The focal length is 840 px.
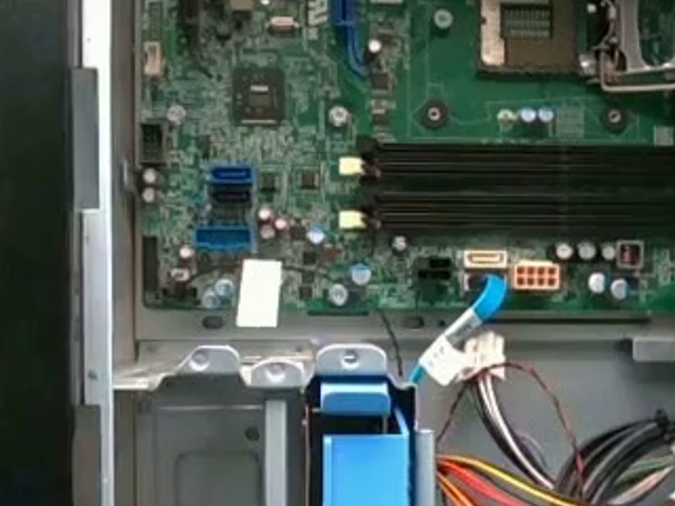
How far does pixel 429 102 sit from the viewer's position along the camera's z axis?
1.143 feet

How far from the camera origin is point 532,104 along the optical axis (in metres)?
0.351

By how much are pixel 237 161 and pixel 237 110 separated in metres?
0.021

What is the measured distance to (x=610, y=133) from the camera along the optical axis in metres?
0.352

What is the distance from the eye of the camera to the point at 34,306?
0.593ft

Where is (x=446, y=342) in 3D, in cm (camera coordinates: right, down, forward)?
(3.8, 3.2, 29.2)

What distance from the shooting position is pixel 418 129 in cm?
34.7

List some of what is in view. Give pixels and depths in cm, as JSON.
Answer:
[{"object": "disk", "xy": [361, 483], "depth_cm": 19.8}, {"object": "drive cage", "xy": [193, 500], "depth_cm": 34.5}]

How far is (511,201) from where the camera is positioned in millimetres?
342

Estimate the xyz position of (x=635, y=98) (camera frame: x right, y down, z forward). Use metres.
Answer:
(0.123, -0.063, 0.354)

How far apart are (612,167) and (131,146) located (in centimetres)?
19.3

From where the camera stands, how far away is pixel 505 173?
0.343m

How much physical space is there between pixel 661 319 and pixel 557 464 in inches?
3.03

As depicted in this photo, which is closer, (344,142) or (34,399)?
(34,399)

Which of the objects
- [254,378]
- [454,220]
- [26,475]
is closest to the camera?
[26,475]

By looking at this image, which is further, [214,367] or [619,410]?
[619,410]

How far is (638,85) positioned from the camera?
346 mm

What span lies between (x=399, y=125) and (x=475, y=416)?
12.4cm
